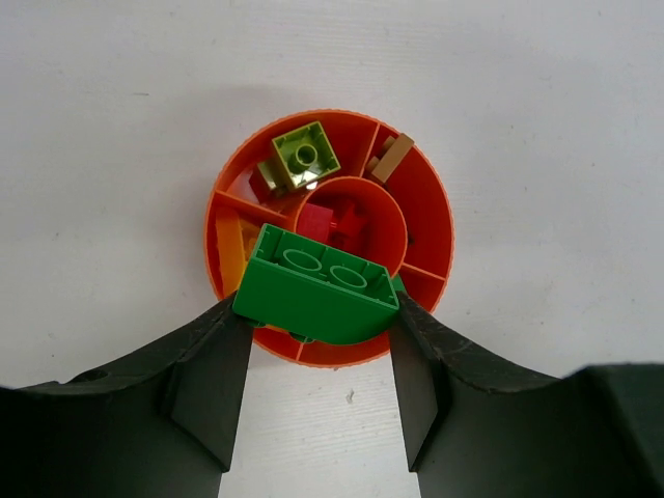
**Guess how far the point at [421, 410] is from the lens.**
~94 mm

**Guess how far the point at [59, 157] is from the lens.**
~275 mm

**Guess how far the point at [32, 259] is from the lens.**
~271 mm

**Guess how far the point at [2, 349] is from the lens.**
~266 mm

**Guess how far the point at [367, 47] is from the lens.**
~338 mm

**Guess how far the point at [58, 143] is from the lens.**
~275 mm

